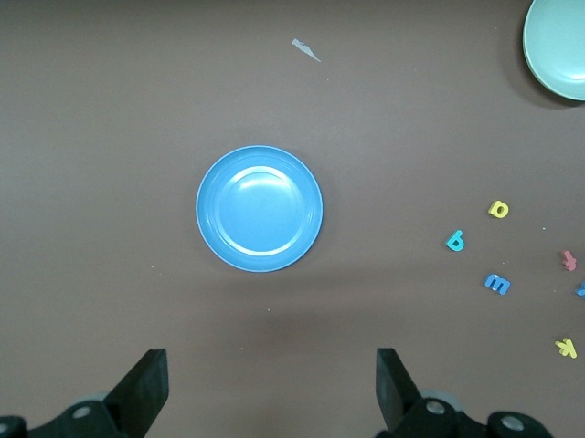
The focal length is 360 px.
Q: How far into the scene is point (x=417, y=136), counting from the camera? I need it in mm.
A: The distance between the lens and point (x=417, y=136) is 560 mm.
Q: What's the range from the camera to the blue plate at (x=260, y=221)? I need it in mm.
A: The blue plate at (x=260, y=221) has a depth from the camera of 570 mm.
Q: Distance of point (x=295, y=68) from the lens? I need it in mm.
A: Measured from the camera, point (x=295, y=68) is 556 mm away.
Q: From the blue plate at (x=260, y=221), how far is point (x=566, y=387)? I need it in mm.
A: Going straight from the blue plate at (x=260, y=221) to point (x=566, y=387) covers 577 mm.
